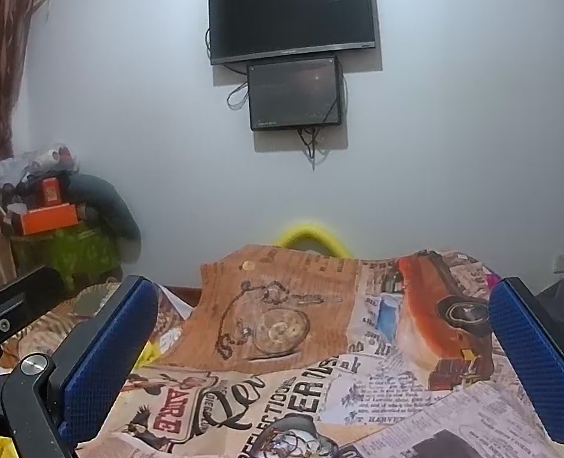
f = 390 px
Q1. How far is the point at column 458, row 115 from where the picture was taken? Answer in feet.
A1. 4.8 ft

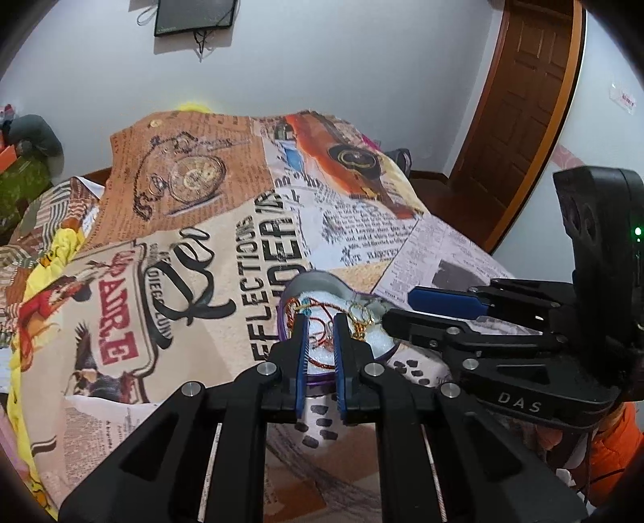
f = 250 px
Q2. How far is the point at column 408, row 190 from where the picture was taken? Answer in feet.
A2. 2.1 ft

